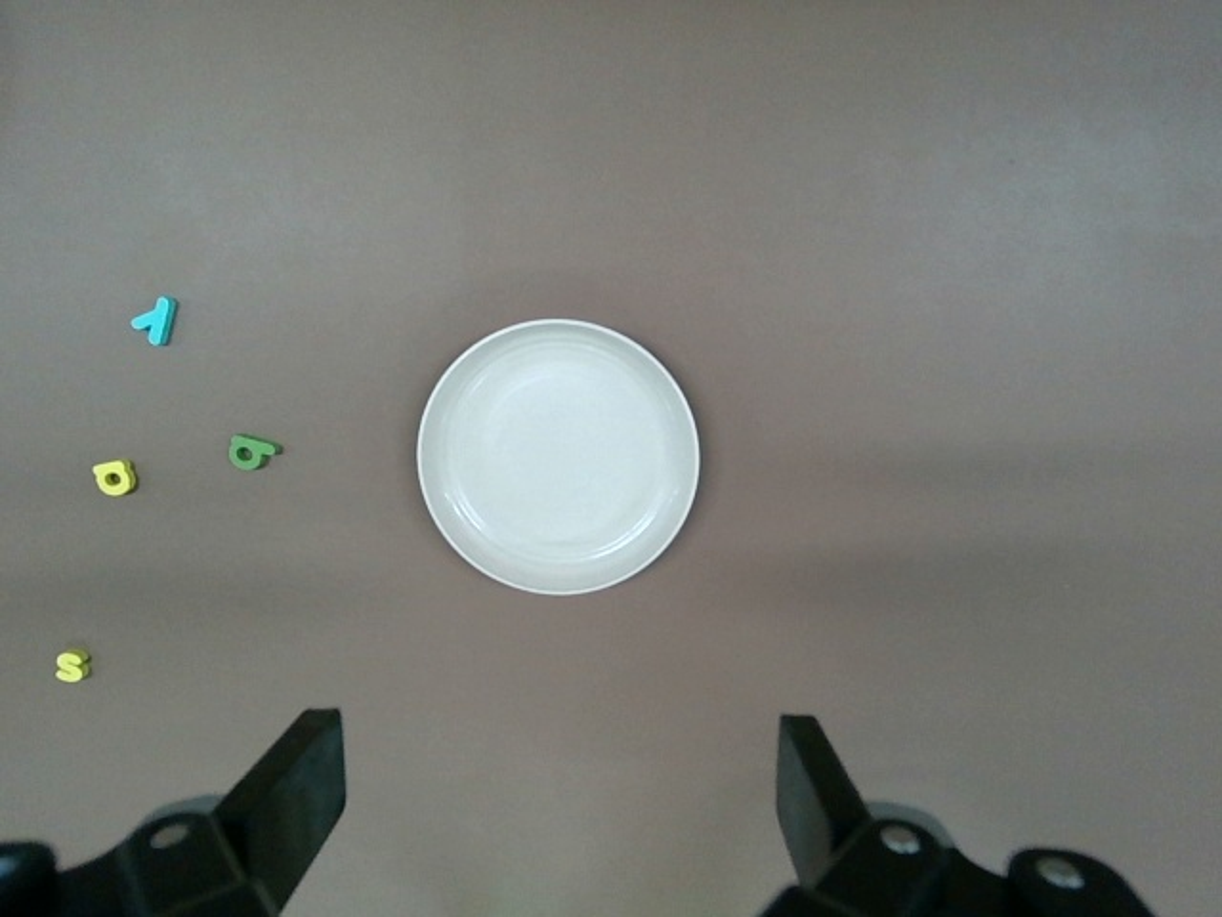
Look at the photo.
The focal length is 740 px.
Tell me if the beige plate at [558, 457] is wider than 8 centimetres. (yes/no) yes
